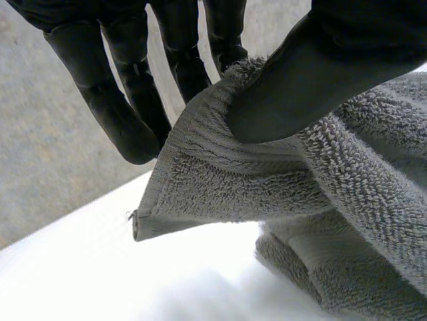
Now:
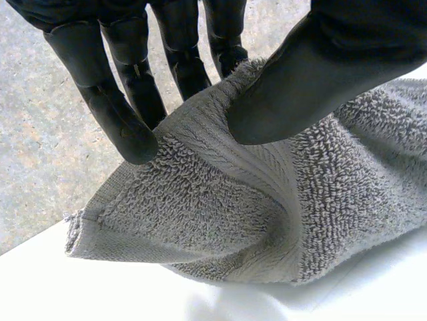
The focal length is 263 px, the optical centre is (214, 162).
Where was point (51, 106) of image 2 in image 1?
[69, 106]
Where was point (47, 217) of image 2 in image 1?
[61, 207]
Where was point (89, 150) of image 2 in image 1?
[100, 148]
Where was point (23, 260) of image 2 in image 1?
[41, 245]
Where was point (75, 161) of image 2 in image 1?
[88, 157]
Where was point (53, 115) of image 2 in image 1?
[70, 114]
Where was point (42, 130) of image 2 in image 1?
[60, 128]
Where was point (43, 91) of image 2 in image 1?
[62, 92]
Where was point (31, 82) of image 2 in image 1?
[52, 83]
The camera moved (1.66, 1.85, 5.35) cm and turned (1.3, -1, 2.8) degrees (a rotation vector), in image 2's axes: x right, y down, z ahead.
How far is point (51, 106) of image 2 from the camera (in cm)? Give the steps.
Match in image 1: (69, 106)
Lens distortion: small
Without the rotation = (69, 106) rotated by (-1.3, 1, -2.8) degrees = (73, 120)
Disparity in x = 73 - 51 = 22 px
Pixels from centre = 73 - 214 = -141 px
Depth = (focal length · move right - pixels from centre · move ahead) / disparity = (263 · 1.66 - (-141) · 5.35) / 22 = (436.58 - (-754.35)) / 22 = 1190.93 / 22 = 54.1 cm
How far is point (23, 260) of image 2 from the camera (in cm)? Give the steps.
Match in image 1: (41, 245)
Lens distortion: small
Without the rotation = (41, 245) rotated by (-1.3, 1, -2.8) degrees = (51, 259)
Disparity in x = 51 - 23 = 28 px
Pixels from centre = 51 - 214 = -163 px
Depth = (focal length · move right - pixels from centre · move ahead) / disparity = (263 · 1.66 - (-163) · 5.35) / 28 = (436.58 - (-872.05)) / 28 = 1308.63 / 28 = 46.7 cm
